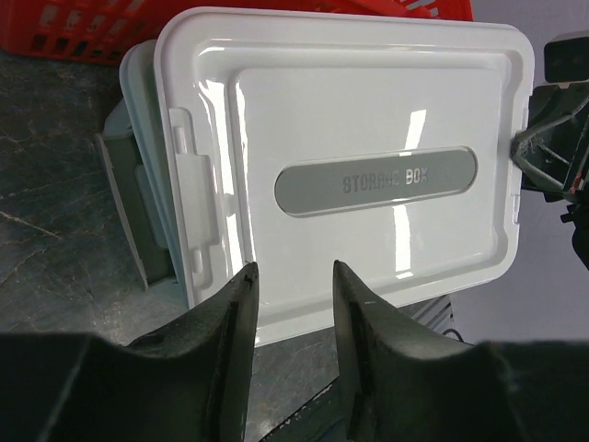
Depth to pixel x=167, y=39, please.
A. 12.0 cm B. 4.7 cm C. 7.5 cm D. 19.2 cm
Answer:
D
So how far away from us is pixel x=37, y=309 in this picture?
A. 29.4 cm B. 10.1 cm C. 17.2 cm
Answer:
A
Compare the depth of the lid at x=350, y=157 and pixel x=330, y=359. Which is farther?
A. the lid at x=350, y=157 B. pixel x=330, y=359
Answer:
B
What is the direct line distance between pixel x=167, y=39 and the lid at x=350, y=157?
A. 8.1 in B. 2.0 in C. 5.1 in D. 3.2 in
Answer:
C
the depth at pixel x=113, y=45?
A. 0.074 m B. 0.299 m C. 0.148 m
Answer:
B
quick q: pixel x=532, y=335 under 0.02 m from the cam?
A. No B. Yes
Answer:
A
